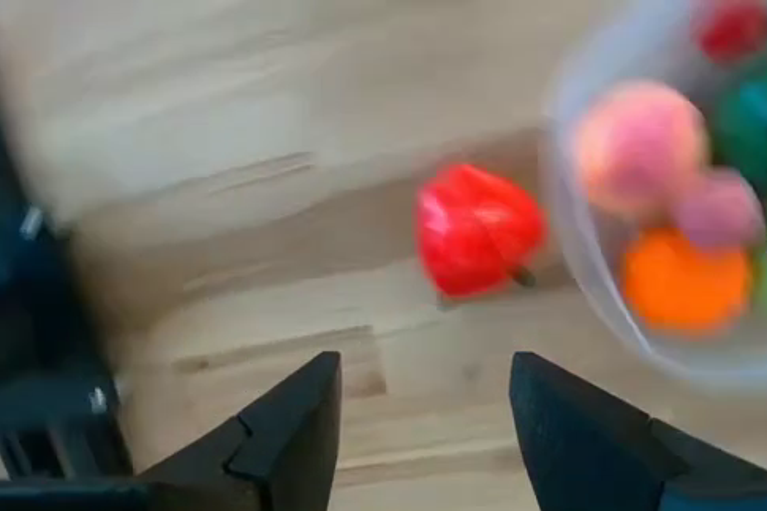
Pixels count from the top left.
Compared with the jaws, the red toy pepper seen at (483, 230) is off to the right.
The red toy pepper seen at (483, 230) appears at a camera distance of 0.22m.
